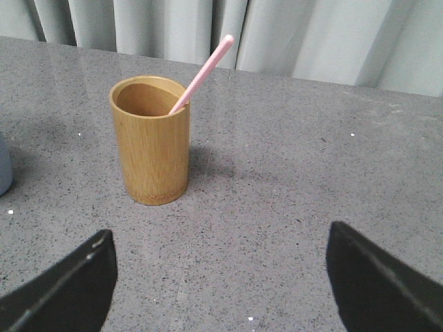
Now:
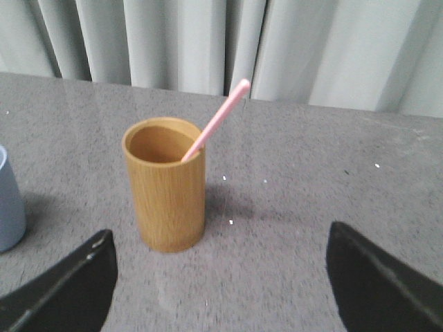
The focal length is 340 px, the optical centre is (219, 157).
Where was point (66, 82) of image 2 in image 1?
[51, 46]
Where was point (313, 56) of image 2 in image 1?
[297, 29]
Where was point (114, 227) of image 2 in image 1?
[100, 181]
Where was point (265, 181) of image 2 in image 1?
[246, 145]
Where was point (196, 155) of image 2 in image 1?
[181, 110]
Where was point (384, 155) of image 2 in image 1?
[359, 126]
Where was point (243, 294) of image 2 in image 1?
[221, 242]
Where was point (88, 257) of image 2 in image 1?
on the gripper
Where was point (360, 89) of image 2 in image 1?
[341, 64]
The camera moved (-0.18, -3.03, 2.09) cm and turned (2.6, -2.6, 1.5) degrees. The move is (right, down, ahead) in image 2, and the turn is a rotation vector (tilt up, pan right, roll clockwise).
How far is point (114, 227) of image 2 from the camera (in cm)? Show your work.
Match in image 1: (100, 181)
Lens distortion: small
Corrected for the turn = (100, 181) rotated by (-2.6, 2.6, -1.5) degrees = (117, 199)
Parallax in y = 199 - 227 = -28 px
Pixels from centre = 199 - 157 = 42 px
Depth = (focal length * move down - pixels from centre * move ahead) / parallax = (340 * (-3.03) - 42 * 2.09) / (-28) = (-1030.2 - 87.78) / (-28) = -1117.98 / (-28) = 39.9 cm
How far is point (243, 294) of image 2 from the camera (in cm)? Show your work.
Match in image 1: (221, 242)
Lens distortion: small
Corrected for the turn = (221, 242) rotated by (-2.6, 2.6, -1.5) degrees = (239, 258)
Parallax in y = 258 - 294 = -36 px
Pixels from centre = 258 - 157 = 101 px
Depth = (focal length * move down - pixels from centre * move ahead) / parallax = (340 * (-3.03) - 101 * 2.09) / (-36) = (-1030.2 - 211.09) / (-36) = -1241.29 / (-36) = 34.5 cm
